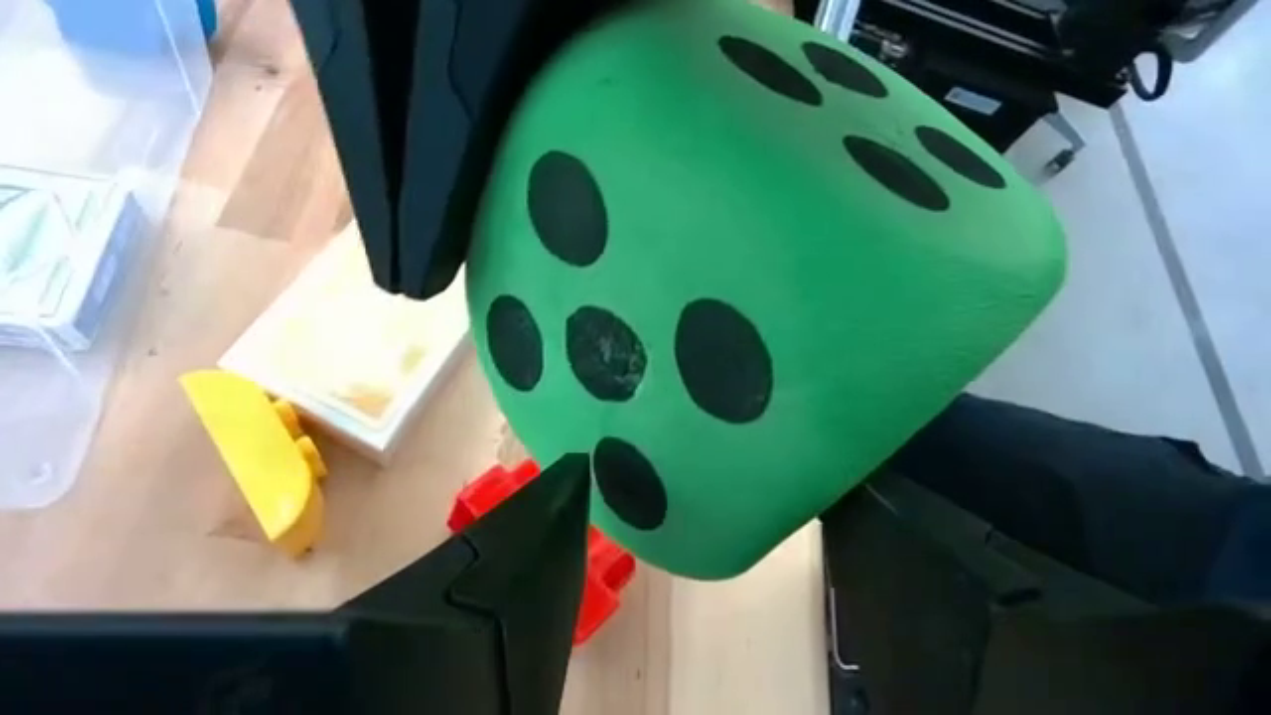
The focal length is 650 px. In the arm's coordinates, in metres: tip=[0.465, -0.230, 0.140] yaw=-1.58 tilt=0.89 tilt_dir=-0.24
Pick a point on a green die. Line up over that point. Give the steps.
Green die: pixel (775, 298)
Where the gripper would land: (700, 475)
Offset right in the image ≈ -0.008 m, after correcting for the viewing angle (in raw pixels, the point is right of the landing spot)
Offset up in the image ≈ 0.004 m
Image right, in the arm's axes = (cos(yaw), sin(yaw)) = (cos(-1.58), sin(-1.58)) = (-0.009, -1.000)
Image up, in the arm's axes = (-sin(yaw), cos(yaw)) = (1.000, -0.009)
Move = offset right × image right + offset up × image up = -0.008 × (-0.009, -1.000) + 0.004 × (1.000, -0.009) = (0.004, 0.008) m
Goal = tip + move = (0.465, -0.230) + (0.004, 0.008) = (0.469, -0.222) m
Length of the move = √(0.004² + 0.008²) = 0.009 m
Already lined up (within 0.02 m)? 0.009 < 0.02, so yes
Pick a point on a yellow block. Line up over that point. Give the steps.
Yellow block: pixel (269, 447)
Where the gripper would land: (700, 475)
Offset right in the image ≈ -0.101 m
Offset up in the image ≈ 0.040 m
Image right, in the arm's axes = (cos(yaw), sin(yaw)) = (cos(-1.58), sin(-1.58)) = (-0.009, -1.000)
Image up, in the arm's axes = (-sin(yaw), cos(yaw)) = (1.000, -0.009)
Move = offset right × image right + offset up × image up = -0.101 × (-0.009, -1.000) + 0.040 × (1.000, -0.009) = (0.041, 0.101) m
Goal = tip + move = (0.465, -0.230) + (0.041, 0.101) = (0.506, -0.129) m
Length of the move = √(0.041² + 0.101²) = 0.109 m
Already lined up (within 0.02 m)? 0.109 ≥ 0.02, so no
